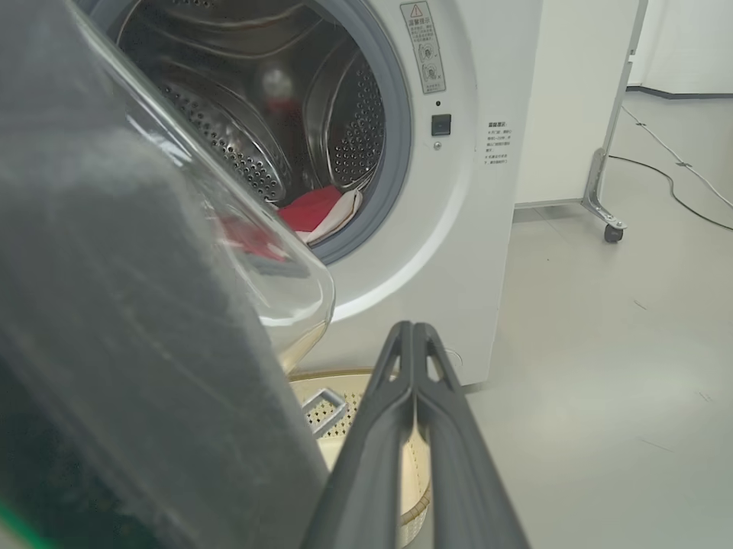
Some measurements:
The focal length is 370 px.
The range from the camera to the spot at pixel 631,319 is 29.7 inches.
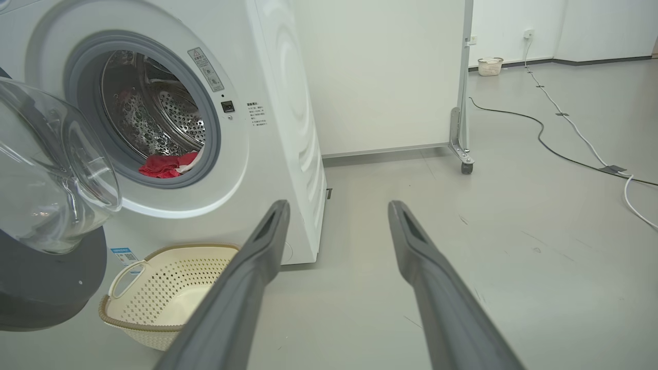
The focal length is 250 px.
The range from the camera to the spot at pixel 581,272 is 23.0 inches.
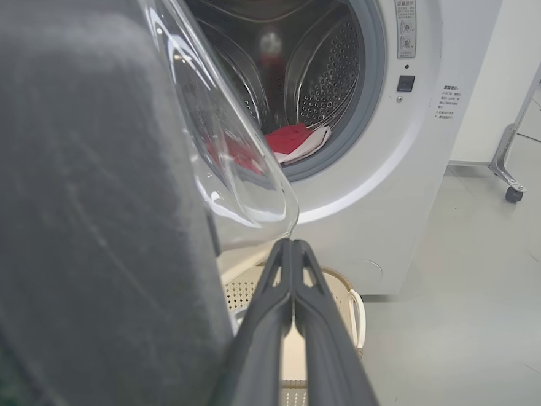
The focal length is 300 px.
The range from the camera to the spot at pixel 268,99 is 27.4 inches.
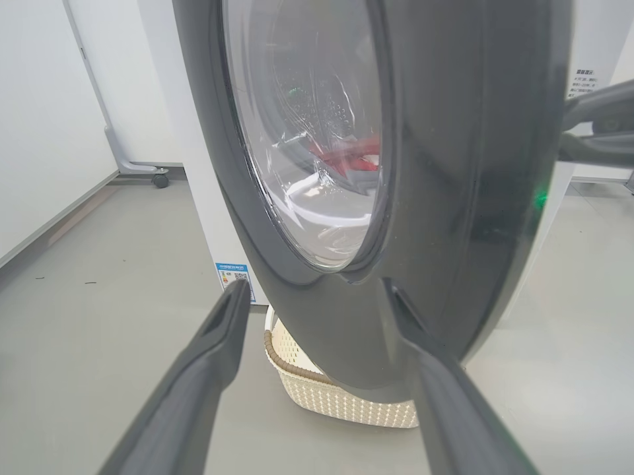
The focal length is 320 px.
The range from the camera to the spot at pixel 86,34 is 36.6 inches.
